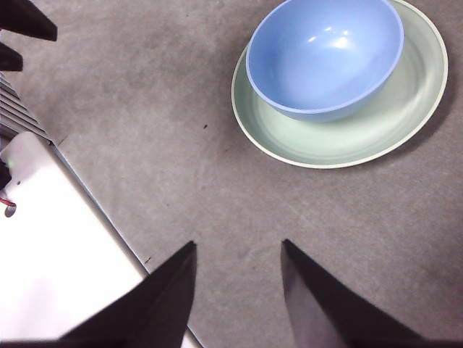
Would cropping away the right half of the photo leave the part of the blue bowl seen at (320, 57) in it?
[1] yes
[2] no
[2] no
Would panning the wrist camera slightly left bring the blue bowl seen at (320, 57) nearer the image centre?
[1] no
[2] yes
[1] no
